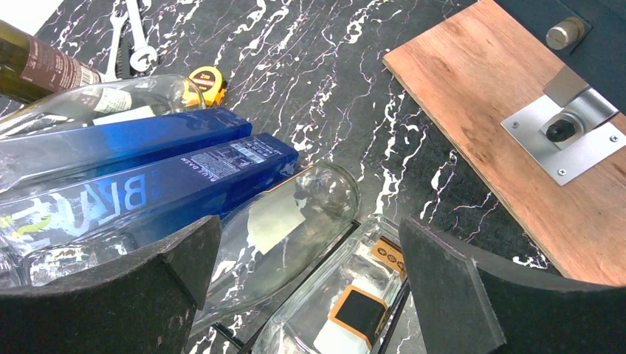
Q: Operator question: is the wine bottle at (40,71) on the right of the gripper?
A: nope
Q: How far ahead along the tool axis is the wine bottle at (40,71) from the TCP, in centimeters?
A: about 23.0 cm
